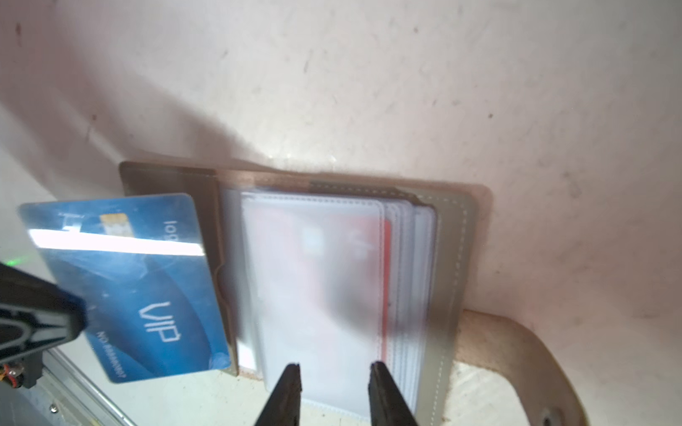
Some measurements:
Quick one: depth of the point at (78, 253)?
(A) 0.025 m
(B) 0.200 m
(C) 0.100 m
(D) 0.050 m
Answer: C
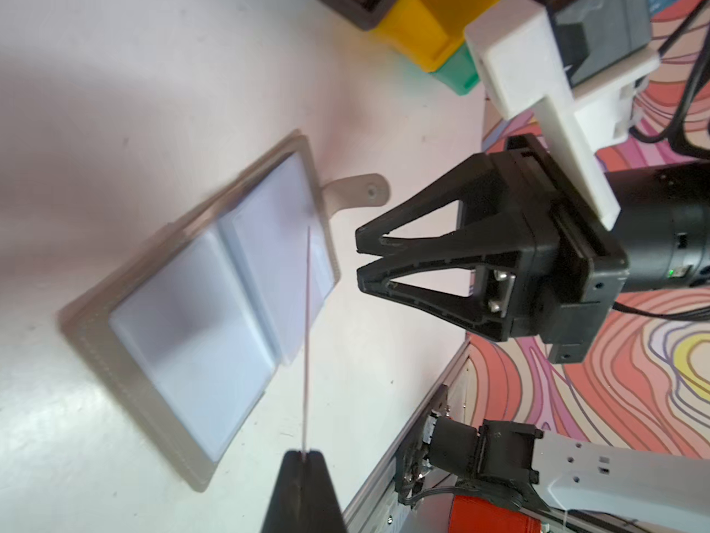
Quick one: depth of the point at (142, 143)?
(A) 0.130 m
(B) 0.236 m
Answer: A
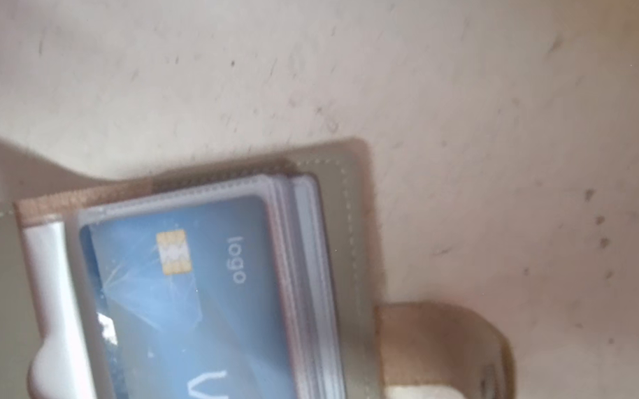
Quick one: depth of the point at (461, 254)?
(A) 0.127 m
(B) 0.225 m
(C) 0.399 m
Answer: A
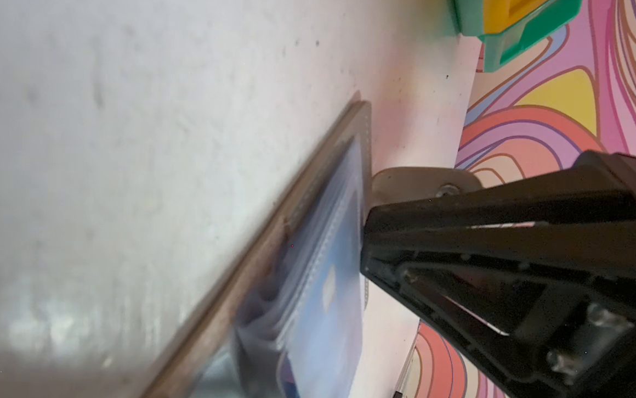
Quick one: depth of the point at (531, 121)?
(A) 0.637 m
(B) 0.451 m
Answer: A
